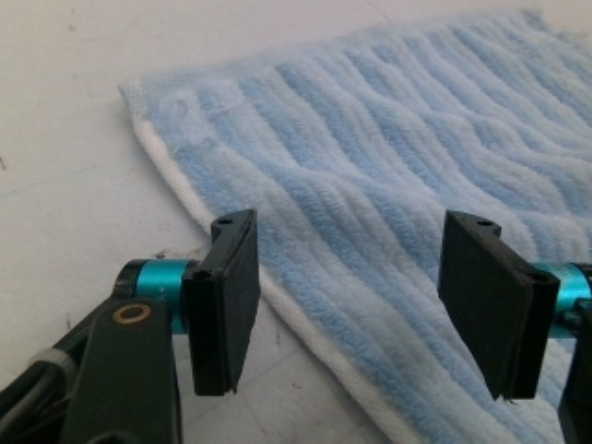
Input: is point (63, 226) more distant from the lens than the towel near (437, 156)
Answer yes or no.
Output: No.
Input: Of the two, point (215, 135) and point (191, 420), which is closest to the camera?
Output: Checking point (215, 135) against point (191, 420), the one with less depth is point (191, 420).
Input: In this image, is point (123, 265) over 30 centimetres away from the camera? Answer yes or no.
Output: No.
Input: Checking: how far is point (359, 380) from my camera right now?
Output: The estimated depth of point (359, 380) from the camera is 11 centimetres.
Input: quick q: point (293, 209) under 5 centimetres from the cam? Answer yes or no.
Output: No.
